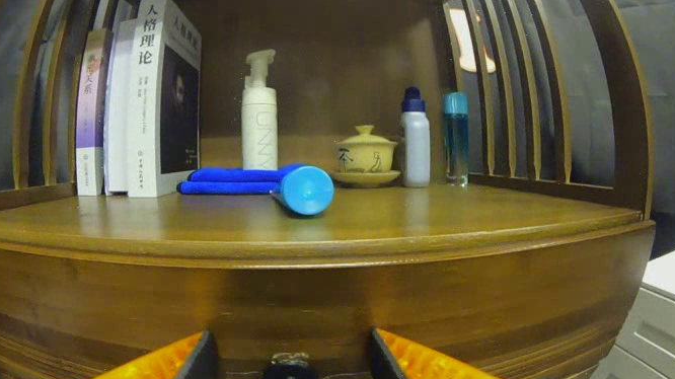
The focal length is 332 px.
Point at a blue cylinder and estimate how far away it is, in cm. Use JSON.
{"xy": [306, 190], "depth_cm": 21.3}
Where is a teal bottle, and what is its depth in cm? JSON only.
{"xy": [456, 136], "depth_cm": 40.9}
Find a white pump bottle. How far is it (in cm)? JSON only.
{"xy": [258, 114], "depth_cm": 38.7}
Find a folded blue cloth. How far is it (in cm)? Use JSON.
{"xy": [232, 177], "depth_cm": 35.3}
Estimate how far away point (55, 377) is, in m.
0.15
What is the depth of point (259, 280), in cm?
14.2
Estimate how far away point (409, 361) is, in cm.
11.5
